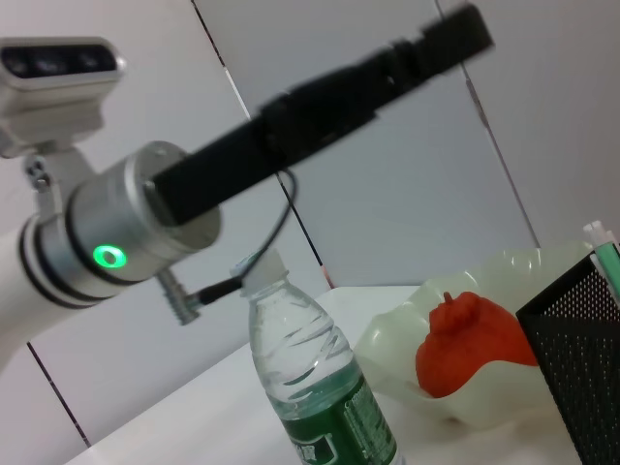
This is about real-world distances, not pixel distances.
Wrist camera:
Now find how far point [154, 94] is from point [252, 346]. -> Approx. 564 mm.
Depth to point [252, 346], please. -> Approx. 362 mm.
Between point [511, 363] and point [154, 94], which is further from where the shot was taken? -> Point [154, 94].
